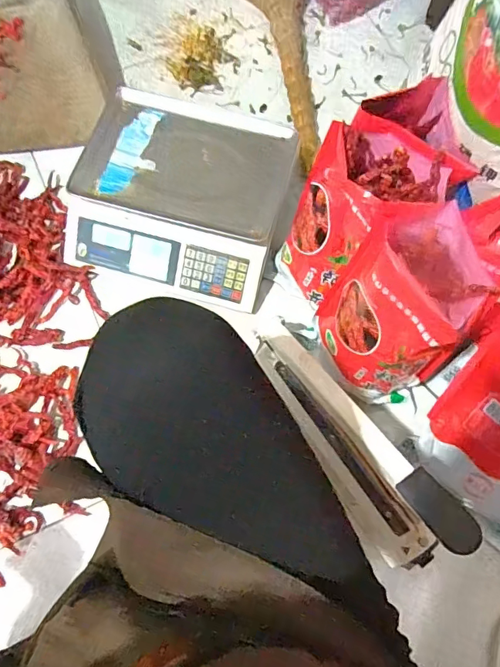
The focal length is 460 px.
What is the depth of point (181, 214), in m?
0.734
